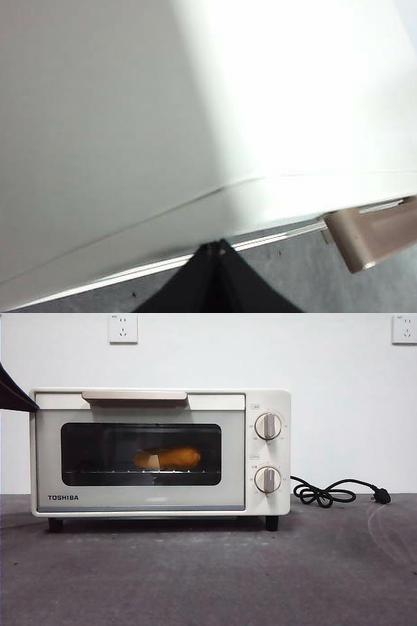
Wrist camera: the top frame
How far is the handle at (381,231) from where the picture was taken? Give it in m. Estimated at 0.189 m.
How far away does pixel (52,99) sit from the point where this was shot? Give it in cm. The depth is 17.1 cm.
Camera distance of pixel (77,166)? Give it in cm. About 16.0 cm.
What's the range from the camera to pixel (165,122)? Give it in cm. Maybe 13.2 cm.
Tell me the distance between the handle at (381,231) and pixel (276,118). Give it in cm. Just about 9.3 cm.
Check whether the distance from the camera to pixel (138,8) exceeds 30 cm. No.
